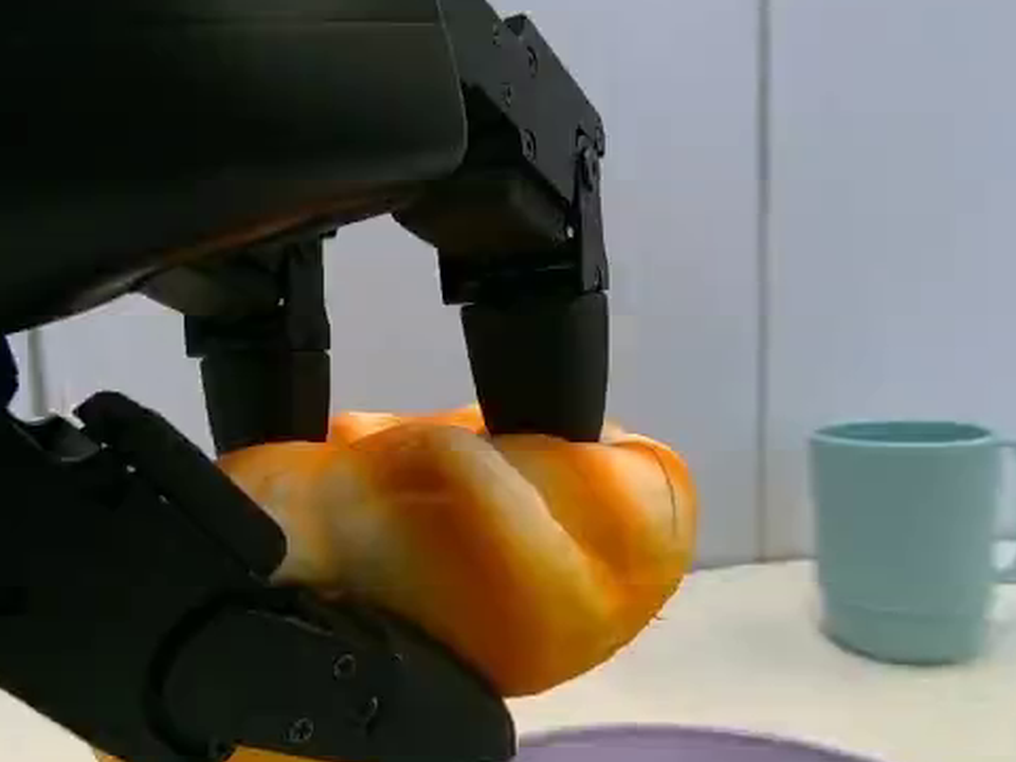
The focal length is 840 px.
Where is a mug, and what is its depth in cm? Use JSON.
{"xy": [913, 536], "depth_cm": 31.9}
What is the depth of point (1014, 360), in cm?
45.0
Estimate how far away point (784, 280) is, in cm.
42.2
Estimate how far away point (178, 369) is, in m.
0.411
